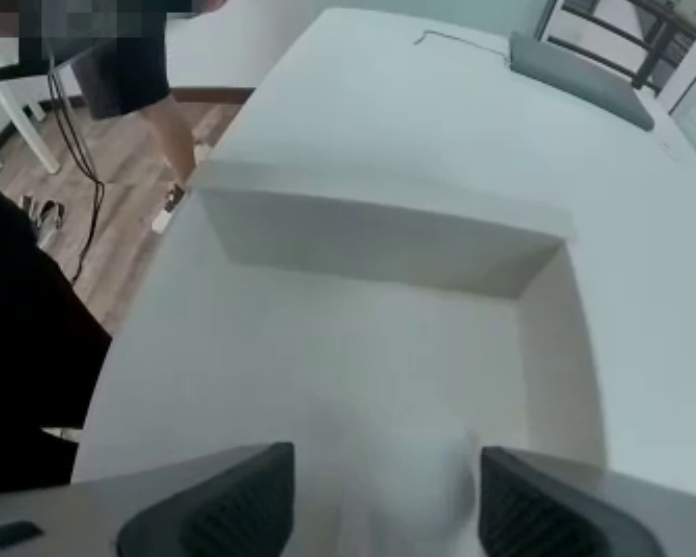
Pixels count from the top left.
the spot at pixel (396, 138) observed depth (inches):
9.3
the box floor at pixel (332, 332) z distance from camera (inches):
6.0
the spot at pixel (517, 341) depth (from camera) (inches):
5.8
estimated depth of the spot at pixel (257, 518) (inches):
2.8
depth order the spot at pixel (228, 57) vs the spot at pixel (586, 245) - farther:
spot at pixel (228, 57)
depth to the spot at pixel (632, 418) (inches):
4.9
